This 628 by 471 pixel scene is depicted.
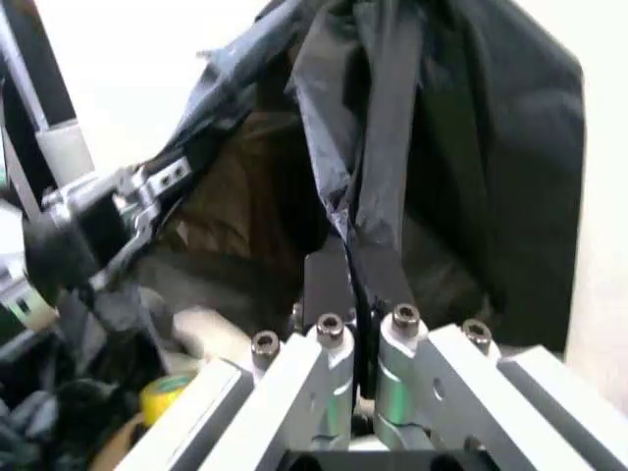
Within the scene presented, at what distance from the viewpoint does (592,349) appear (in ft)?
1.411

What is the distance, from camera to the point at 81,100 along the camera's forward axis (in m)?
0.567

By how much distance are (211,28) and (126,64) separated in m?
0.172

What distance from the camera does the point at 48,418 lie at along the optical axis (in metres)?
0.546

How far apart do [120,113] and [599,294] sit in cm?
74.4

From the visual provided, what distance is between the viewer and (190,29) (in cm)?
45.3

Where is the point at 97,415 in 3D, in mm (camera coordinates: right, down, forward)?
(-412, 260, 611)

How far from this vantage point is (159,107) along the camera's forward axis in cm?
51.7

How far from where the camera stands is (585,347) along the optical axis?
431mm

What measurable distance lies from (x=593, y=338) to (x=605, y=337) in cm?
1.3

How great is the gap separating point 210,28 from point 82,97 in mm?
293

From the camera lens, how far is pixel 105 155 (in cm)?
59.5

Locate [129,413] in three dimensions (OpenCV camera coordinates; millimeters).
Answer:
(-380, 278, 661)

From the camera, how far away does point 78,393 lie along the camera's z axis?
0.588 meters

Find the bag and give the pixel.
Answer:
(373, 177)
